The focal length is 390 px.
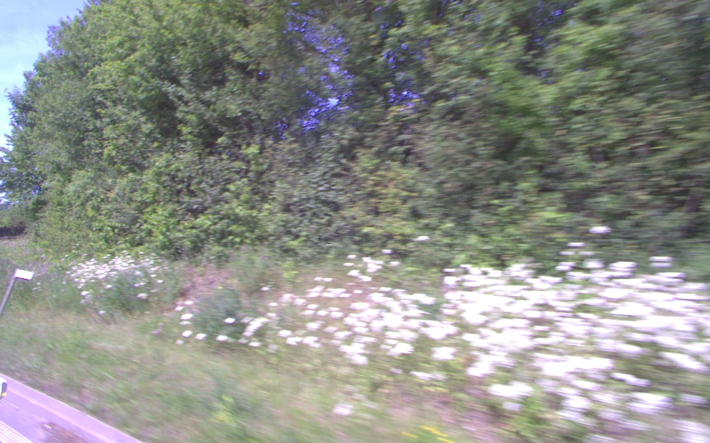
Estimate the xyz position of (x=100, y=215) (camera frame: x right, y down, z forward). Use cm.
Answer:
(-883, -20, 1345)

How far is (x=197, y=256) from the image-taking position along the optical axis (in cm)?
970

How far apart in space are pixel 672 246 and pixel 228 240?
7.93 m

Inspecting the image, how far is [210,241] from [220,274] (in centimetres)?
117

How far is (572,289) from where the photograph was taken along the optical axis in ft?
14.6

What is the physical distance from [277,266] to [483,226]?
3.88 meters

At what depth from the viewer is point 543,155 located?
205 inches

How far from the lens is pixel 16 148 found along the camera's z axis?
25.6m

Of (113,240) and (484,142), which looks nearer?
(484,142)

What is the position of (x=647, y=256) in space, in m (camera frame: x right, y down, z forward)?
(3.17, 0.37, 4.25)

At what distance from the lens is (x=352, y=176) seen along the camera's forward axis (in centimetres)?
754

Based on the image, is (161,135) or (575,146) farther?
(161,135)

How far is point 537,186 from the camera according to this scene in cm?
507

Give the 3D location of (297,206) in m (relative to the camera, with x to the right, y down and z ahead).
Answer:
(-1.14, -0.28, 7.73)

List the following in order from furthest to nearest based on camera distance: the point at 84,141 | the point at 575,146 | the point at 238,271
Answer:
the point at 84,141, the point at 238,271, the point at 575,146

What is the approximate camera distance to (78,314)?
7.54 m

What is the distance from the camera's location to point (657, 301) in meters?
3.23

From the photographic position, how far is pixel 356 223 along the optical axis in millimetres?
6820

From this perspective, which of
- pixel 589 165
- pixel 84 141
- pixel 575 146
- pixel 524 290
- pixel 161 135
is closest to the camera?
pixel 524 290

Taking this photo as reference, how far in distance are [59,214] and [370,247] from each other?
1577 cm

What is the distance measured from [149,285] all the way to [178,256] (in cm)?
266

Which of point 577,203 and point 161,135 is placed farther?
point 161,135

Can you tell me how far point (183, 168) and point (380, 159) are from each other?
19.0 feet
